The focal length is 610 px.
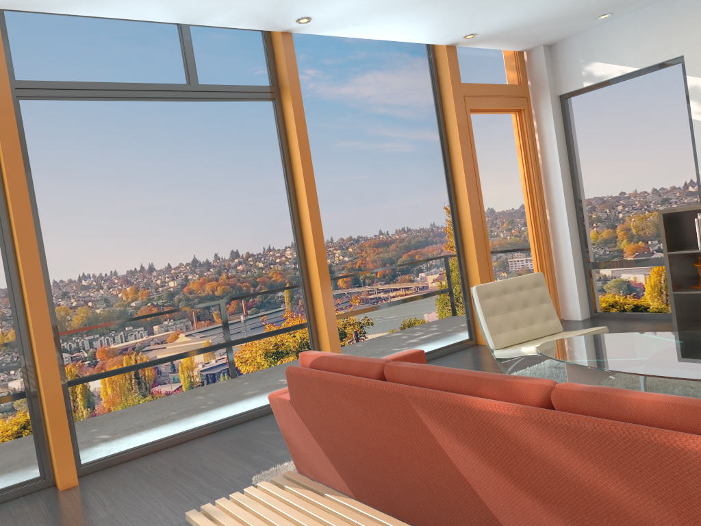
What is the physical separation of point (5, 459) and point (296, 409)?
2.36m

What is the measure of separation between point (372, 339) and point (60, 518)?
9.85ft

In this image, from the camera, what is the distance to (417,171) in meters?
6.19

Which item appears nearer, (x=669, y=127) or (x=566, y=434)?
(x=566, y=434)

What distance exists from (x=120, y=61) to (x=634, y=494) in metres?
4.39

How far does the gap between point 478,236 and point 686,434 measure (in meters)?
5.08

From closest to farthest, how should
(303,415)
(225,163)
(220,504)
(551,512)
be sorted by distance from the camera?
(551,512)
(220,504)
(303,415)
(225,163)

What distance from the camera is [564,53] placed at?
6775 millimetres

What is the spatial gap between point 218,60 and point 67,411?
2.93m

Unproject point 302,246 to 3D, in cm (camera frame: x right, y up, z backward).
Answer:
(-42, 9, -531)

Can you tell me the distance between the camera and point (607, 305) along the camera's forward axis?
688 centimetres

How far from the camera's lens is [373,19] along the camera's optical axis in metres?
5.17

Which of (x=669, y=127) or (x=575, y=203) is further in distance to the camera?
(x=575, y=203)

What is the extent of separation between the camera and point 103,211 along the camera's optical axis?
173 inches

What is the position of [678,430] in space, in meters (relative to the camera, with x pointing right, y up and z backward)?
(0.77, -0.40, -1.42)

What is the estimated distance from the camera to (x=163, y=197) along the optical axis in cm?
466

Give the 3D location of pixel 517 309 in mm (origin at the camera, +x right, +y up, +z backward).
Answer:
(1299, -401, -4731)

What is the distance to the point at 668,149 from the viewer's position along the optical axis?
6.09 meters

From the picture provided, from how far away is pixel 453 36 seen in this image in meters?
6.01

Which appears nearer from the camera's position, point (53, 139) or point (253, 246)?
point (53, 139)

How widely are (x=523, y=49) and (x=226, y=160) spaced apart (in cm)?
388

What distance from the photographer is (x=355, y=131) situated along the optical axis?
5.76m

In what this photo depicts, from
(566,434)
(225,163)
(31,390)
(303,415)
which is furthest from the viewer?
(225,163)
